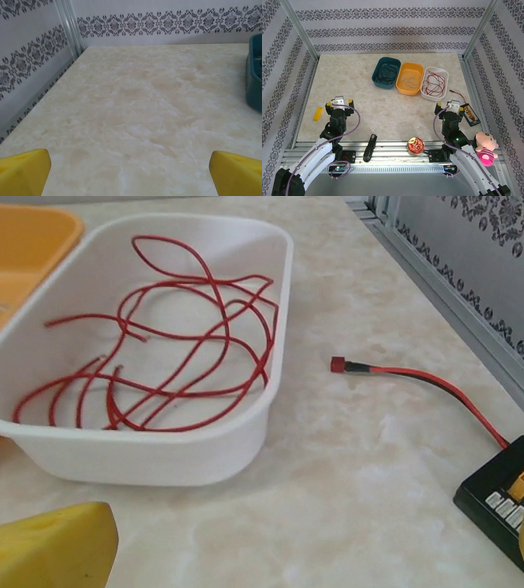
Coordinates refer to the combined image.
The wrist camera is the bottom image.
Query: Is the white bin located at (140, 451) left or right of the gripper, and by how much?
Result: 8.5 cm left.
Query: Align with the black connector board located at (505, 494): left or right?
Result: Right.
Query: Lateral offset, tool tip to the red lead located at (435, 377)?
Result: 8.8 cm right.
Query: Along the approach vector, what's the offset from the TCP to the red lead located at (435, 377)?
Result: 20.4 cm.
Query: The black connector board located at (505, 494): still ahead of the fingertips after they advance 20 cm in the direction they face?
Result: No.
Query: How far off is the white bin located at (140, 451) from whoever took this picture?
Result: 19.7 cm.
